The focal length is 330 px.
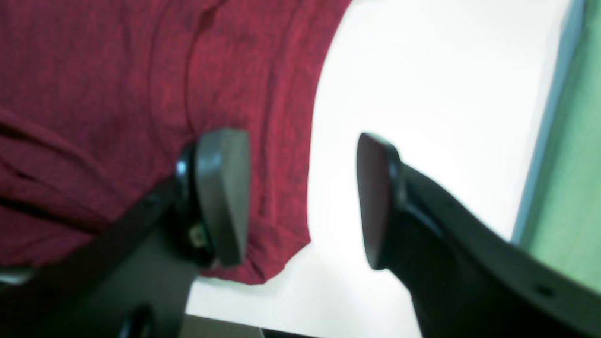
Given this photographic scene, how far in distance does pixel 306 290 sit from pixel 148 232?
0.460ft

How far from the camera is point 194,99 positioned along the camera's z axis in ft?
0.590

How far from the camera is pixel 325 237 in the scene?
19.5 cm

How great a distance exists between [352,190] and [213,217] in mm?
126

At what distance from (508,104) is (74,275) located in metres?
0.247

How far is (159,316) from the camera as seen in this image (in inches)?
2.92

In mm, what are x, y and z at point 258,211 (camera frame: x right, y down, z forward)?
(-24, 24, 184)

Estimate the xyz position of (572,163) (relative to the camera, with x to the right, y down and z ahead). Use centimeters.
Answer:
(18.5, -0.4, 21.9)

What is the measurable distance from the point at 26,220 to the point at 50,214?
1.2 centimetres

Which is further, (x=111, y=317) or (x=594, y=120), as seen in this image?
(x=594, y=120)

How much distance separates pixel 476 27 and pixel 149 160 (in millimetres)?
215

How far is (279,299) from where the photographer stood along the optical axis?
0.190 metres

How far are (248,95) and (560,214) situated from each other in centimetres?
22.3

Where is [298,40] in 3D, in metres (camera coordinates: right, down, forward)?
(-0.001, -0.073, 0.188)

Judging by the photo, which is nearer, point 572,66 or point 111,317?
point 111,317

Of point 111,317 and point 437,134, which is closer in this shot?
point 111,317

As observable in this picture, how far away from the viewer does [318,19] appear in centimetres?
19.1

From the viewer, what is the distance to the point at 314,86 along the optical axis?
7.48 inches

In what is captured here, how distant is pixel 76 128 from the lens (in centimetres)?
16.8

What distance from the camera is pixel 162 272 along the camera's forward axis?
76mm

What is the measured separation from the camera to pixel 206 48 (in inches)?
7.12
